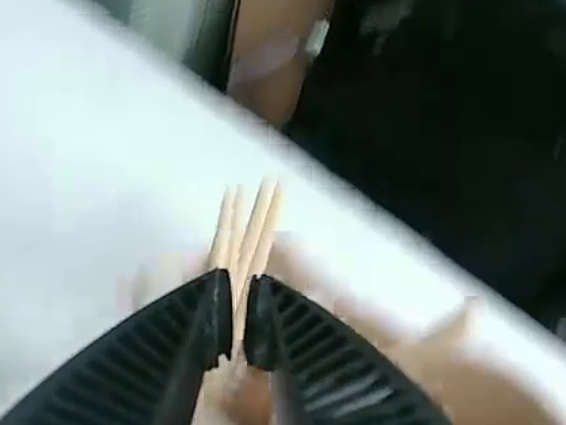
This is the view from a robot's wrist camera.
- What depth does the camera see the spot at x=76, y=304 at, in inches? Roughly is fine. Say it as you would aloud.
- Fourteen inches.
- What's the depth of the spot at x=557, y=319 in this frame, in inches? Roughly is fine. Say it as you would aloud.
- Twenty-seven inches.
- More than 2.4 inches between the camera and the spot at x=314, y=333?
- Yes.
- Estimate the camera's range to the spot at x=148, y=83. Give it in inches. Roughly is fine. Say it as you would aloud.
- Nineteen inches.
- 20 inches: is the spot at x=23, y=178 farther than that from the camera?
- No.
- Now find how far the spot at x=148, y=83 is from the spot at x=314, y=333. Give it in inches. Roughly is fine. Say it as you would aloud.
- Sixteen inches.
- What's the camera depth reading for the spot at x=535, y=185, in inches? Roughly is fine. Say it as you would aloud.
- Twenty-five inches.
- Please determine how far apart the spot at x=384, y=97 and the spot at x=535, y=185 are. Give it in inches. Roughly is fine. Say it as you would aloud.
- Seven inches.
